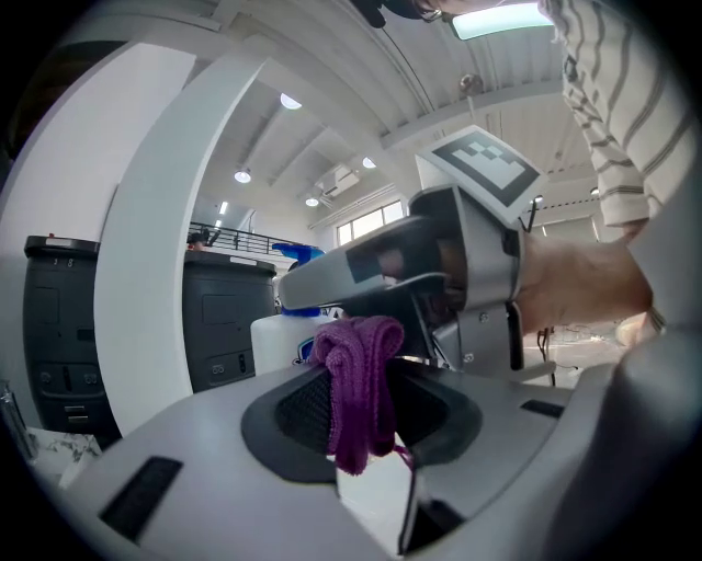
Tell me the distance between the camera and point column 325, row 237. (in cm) 741.1
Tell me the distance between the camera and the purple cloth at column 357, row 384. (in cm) 6.1
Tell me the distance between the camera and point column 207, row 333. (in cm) 51.2
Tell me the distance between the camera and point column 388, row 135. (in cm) 149.7
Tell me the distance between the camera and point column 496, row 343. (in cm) 8.8
